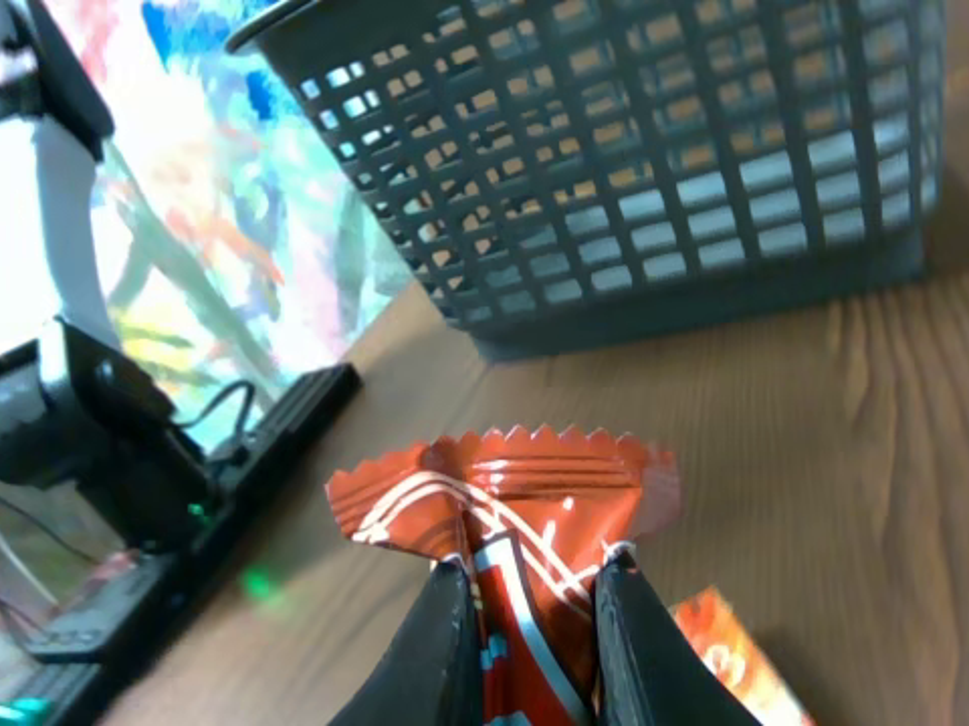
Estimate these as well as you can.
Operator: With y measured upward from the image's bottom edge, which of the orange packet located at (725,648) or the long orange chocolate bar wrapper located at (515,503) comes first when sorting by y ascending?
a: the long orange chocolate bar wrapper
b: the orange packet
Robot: b
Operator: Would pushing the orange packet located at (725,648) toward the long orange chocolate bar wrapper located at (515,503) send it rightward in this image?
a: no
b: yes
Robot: a
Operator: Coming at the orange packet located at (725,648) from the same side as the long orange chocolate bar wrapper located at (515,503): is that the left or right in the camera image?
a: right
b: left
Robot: b
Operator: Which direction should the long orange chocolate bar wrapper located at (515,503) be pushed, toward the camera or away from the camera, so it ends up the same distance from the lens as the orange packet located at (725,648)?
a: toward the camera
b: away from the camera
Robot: b
